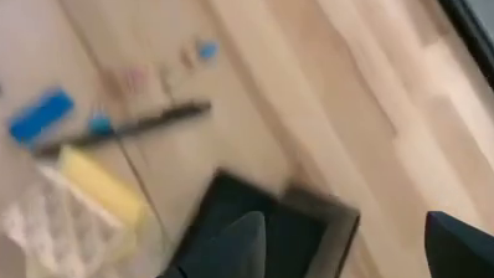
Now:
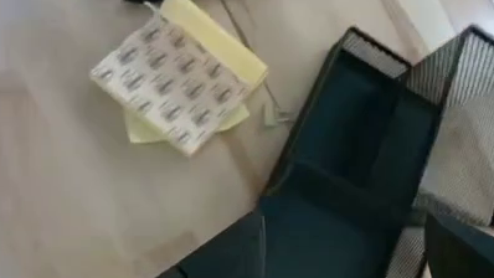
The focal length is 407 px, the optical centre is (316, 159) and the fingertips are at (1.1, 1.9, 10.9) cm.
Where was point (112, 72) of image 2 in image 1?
[13, 221]
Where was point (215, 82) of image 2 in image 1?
[100, 224]
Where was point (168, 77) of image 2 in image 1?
[60, 223]
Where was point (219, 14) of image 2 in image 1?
[113, 159]
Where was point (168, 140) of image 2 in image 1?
out of view
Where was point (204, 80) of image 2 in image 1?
[90, 223]
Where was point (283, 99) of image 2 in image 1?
[172, 230]
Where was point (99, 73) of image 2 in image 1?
[3, 222]
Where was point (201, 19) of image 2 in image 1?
[90, 170]
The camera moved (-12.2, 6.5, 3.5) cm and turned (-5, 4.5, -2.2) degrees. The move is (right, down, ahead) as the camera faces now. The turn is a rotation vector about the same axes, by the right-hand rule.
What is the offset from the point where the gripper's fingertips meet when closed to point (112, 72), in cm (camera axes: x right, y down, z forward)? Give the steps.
In image 1: (13, 221)
Lens distortion: small
With the camera's turn undone = (13, 221) rotated by (5, -4.5, 2.2) degrees = (-39, 175)
Disparity in x = -39 − 112 = -151 px
Pixels from centre = -39 − 316 = -355 px
Depth = (focal length × move right − pixels from centre × move ahead) / disparity = (407 × (-12.2) − (-355) × 3.5) / (-151) = (-4965.4 − (-1242.5)) / (-151) = -3722.9 / (-151) = 24.7 cm
Right of the camera = (x − centre x) × depth / focal length = (112 − 316) × 24.7 / 407 = -12.4 cm
Down from the camera = (y − centre y) × depth / focal length = (72 − 159) × 24.7 / 407 = -5.3 cm
From the fingertips = (right, down, depth) − fingertips = (-12.4, -5.3, 24.7) − (1.1, 1.9, 10.9) = (-13.5, -7.2, 13.8) cm
If I closed now, would that point be between the fingertips? no
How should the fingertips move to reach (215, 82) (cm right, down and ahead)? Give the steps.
In image 1: (100, 224)
Lens distortion: small
With the camera's turn undone = (100, 224) rotated by (5, -4.5, 2.2) degrees = (58, 181)
Disparity in x = 58 − 215 = -157 px
Pixels from centre = 58 − 316 = -258 px
Depth = (focal length × move right − pixels from centre × move ahead) / disparity = (407 × (-12.2) − (-258) × 3.5) / (-157) = (-4965.4 − (-903)) / (-157) = -4062.4 / (-157) = 25.9 cm
Right of the camera = (x − centre x) × depth / focal length = (215 − 316) × 25.9 / 407 = -6.4 cm
Down from the camera = (y − centre y) × depth / focal length = (82 − 159) × 25.9 / 407 = -4.9 cm
From the fingertips = (right, down, depth) − fingertips = (-6.4, -4.9, 25.9) − (1.1, 1.9, 10.9) = (-7.5, -6.8, 15.0) cm
If I closed now, would that point be between the fingertips? no
